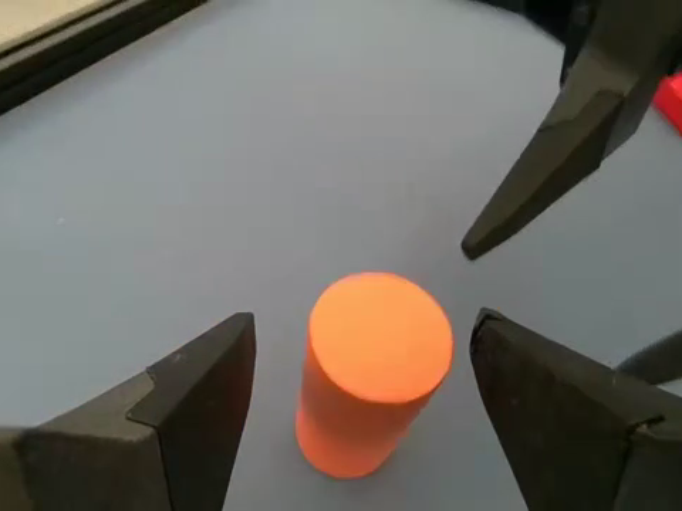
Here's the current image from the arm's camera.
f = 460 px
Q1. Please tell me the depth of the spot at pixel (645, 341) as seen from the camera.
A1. 17.0 cm

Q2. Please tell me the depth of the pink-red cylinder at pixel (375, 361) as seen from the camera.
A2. 9.3 cm

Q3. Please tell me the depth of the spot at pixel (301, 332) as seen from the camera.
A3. 15.7 cm

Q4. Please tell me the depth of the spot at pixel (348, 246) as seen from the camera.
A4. 18.3 cm

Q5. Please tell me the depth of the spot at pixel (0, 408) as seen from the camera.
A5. 12.3 cm

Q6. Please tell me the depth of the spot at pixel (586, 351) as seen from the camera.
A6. 16.4 cm

